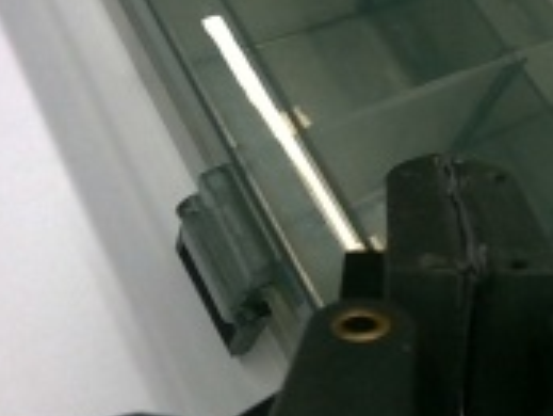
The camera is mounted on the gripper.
<question>How far back from the lens is the point at <535, 4> (cm)?</question>
<answer>20.2</answer>
<question>Now determine: the point at <174, 292> or the point at <321, 132>, which is farther from the camera?</question>
<answer>point at <174, 292></answer>
<question>Depth to the point at <359, 328>, please. (Unit: cm)</question>
<answer>7.4</answer>
